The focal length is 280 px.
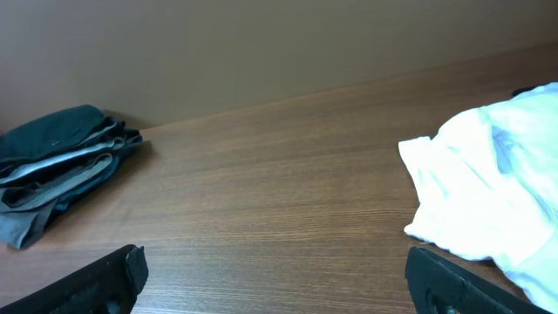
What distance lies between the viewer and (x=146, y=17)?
1.878ft

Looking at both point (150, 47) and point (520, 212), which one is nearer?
point (520, 212)

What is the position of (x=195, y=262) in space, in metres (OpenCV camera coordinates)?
(-0.094, 0.124, 0.327)

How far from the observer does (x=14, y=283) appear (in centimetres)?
39.1

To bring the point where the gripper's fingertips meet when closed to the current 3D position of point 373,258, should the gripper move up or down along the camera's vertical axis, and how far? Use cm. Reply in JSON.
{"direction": "down", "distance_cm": 6.2}

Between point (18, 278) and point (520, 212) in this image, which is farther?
point (18, 278)

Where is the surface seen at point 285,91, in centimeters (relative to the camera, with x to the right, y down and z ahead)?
(2.0, -14.2, 62.2)

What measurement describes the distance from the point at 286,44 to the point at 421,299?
0.546 meters

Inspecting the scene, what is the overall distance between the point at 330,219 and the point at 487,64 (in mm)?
418

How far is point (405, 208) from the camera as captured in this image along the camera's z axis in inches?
11.89

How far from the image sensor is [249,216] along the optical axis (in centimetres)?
36.3

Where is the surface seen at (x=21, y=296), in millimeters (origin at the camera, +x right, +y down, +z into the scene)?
(-334, 183, 368)

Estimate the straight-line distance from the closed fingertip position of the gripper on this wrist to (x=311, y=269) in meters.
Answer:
0.201

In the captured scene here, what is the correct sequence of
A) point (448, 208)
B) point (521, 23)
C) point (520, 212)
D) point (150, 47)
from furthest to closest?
point (150, 47) → point (521, 23) → point (448, 208) → point (520, 212)

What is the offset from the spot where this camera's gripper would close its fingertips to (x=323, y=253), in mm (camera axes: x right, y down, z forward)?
(48, 64, 193)

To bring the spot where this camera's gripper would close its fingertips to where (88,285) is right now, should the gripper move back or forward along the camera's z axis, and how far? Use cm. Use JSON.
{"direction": "back", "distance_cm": 2.7}

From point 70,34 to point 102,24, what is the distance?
90 mm

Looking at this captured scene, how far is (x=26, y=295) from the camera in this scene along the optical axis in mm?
367

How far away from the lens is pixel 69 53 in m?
0.648

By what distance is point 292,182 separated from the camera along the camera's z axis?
391 mm

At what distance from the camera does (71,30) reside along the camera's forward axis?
61.4cm

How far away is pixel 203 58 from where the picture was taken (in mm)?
605

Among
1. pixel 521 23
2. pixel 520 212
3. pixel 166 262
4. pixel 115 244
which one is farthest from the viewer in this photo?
pixel 521 23

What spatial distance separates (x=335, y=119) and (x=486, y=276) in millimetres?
318

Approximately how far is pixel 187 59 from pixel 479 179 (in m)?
0.570

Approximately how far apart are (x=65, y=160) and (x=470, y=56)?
29.68 inches

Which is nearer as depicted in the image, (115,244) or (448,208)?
(448,208)
